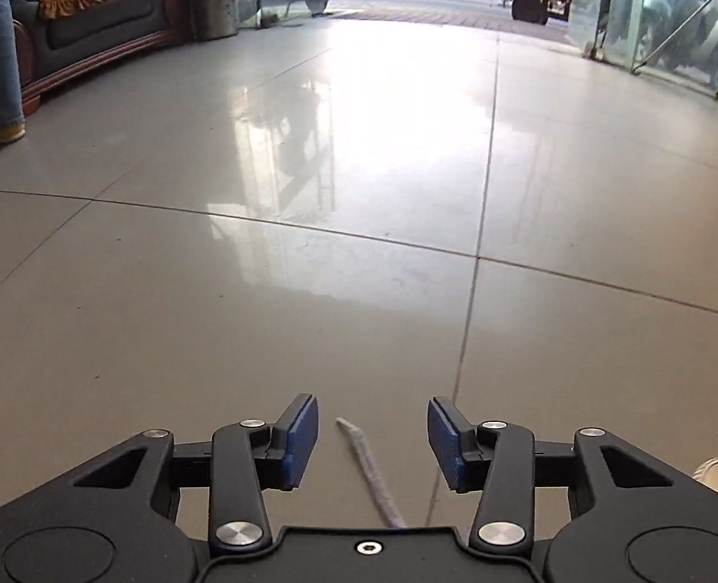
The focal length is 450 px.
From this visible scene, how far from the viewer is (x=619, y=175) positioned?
73.7cm

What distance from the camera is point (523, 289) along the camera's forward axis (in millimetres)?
491

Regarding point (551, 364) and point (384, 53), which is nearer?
point (551, 364)

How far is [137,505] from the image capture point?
0.061 meters

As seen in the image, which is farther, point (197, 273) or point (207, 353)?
point (197, 273)

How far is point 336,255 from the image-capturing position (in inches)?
20.14

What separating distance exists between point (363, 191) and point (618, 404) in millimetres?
442

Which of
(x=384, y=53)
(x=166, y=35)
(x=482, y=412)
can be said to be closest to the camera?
(x=482, y=412)

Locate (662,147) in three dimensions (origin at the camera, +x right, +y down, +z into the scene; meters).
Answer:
(0.746, -0.359, 0.890)

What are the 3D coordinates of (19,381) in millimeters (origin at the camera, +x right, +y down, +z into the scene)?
(-329, 86, 340)

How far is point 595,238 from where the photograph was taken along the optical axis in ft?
1.887

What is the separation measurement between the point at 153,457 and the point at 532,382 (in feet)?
1.233

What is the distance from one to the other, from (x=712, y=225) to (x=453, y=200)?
1.637 feet

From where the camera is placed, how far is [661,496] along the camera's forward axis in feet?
0.194

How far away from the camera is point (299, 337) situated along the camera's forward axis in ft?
1.336

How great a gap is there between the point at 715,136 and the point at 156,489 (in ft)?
5.246

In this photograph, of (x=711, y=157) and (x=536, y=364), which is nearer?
(x=536, y=364)

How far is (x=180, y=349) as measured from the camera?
38.2 cm

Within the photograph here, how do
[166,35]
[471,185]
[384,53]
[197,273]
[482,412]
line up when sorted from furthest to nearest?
[166,35]
[384,53]
[471,185]
[197,273]
[482,412]

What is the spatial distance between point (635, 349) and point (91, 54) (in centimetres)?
193.0

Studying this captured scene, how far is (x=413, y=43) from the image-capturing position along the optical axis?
1604mm

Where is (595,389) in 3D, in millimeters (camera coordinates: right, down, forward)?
(227, 94, 385)

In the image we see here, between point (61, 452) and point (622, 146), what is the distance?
3.616ft
